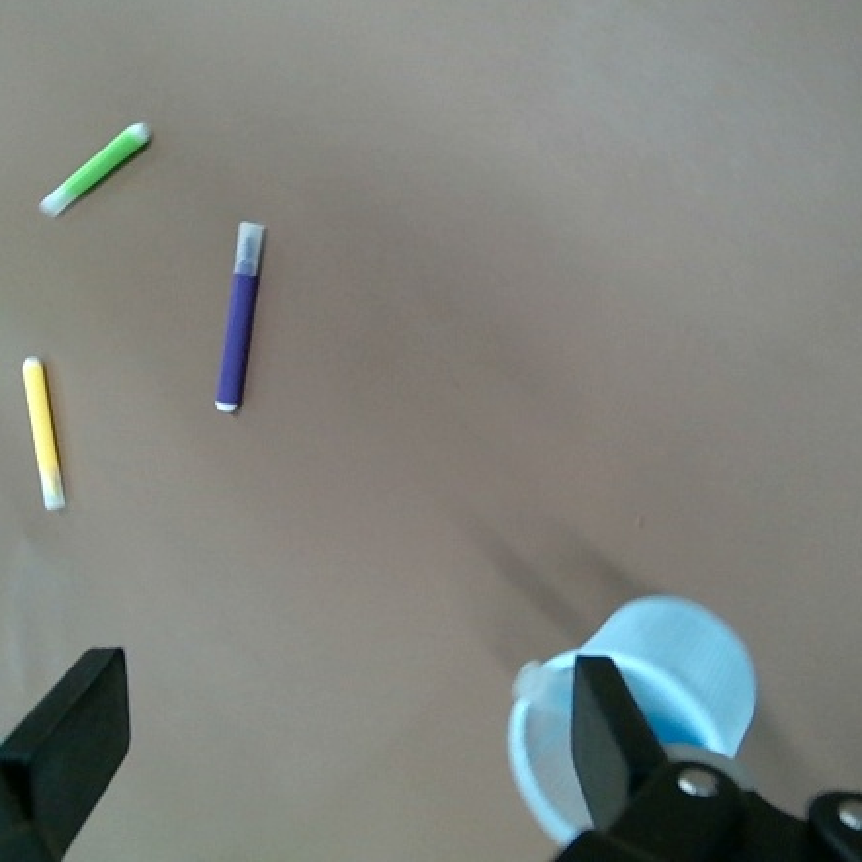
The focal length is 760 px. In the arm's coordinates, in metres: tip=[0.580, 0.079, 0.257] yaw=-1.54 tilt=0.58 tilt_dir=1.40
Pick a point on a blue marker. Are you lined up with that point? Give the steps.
Blue marker: at (243, 290)
Spot straight below the gripper: (659, 507)
Error right in the image ~ -0.276 m
Error up in the image ~ 0.133 m
Image right, in the arm's axes = (cos(yaw), sin(yaw)) = (cos(-1.54), sin(-1.54)) = (0.031, -1.000)
Image up, in the arm's axes = (-sin(yaw), cos(yaw)) = (1.000, 0.031)
Move = error right * image right + error up * image up = -0.276 * (0.031, -1.000) + 0.133 * (1.000, 0.031) = (0.124, 0.280) m
Target = tip + move = (0.580, 0.079) + (0.124, 0.280) = (0.704, 0.359) m
Length of the move = sqrt(0.124**2 + 0.280**2) = 0.306 m
Lined up (within 0.02 m)? 0.306 >= 0.02, so no
